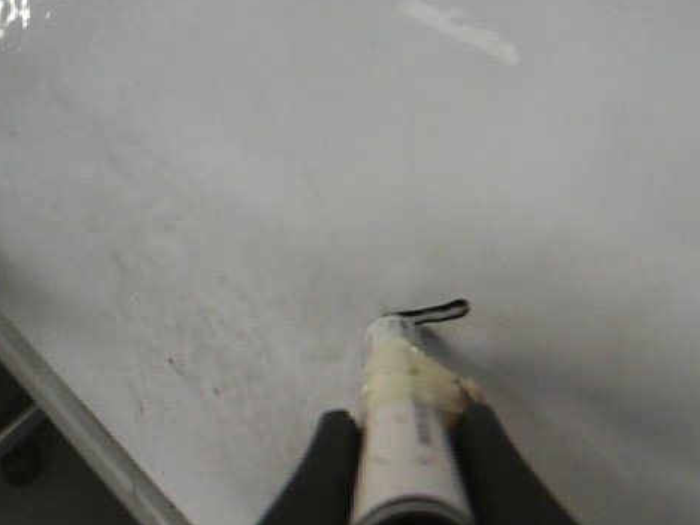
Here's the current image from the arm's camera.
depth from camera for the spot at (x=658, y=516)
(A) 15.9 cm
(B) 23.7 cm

A

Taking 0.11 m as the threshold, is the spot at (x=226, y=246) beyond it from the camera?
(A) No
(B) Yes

B

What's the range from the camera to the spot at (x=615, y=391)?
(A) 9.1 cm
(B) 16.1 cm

B

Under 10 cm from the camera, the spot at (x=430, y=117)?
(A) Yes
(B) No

B

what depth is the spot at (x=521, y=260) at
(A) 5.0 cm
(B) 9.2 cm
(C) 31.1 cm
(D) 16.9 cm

D

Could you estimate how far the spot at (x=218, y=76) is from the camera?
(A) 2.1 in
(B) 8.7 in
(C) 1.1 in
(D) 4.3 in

B

